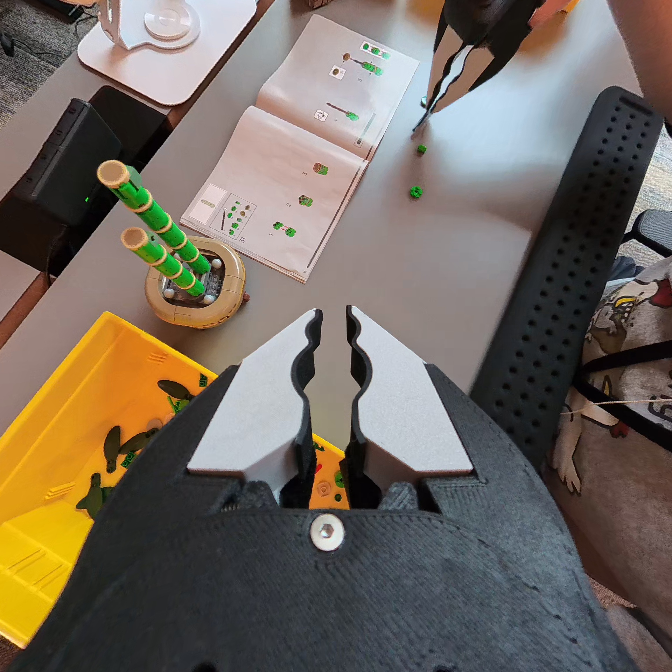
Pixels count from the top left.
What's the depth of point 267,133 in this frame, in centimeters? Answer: 37.2
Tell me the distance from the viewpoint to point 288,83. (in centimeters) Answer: 39.3
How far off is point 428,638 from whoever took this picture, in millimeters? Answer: 39
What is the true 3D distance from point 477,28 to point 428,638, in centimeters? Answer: 36.9
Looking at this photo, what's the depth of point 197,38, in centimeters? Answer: 39.8
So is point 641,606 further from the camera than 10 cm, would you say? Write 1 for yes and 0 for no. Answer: 1
